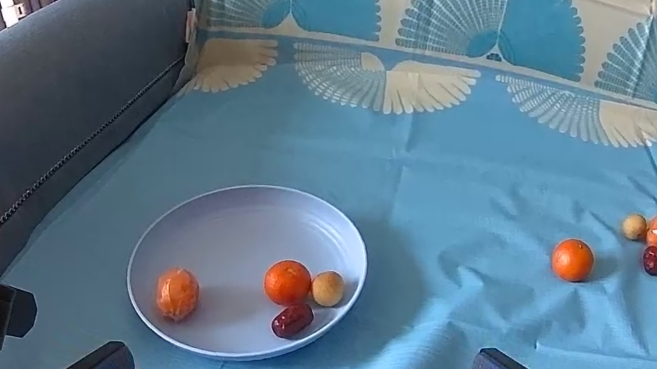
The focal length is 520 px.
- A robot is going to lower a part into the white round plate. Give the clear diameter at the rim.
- 0.184 m.
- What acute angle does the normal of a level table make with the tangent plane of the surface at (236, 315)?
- 88°.
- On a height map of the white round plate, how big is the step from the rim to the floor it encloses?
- 0.019 m.
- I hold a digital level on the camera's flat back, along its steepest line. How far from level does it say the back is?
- 53°.
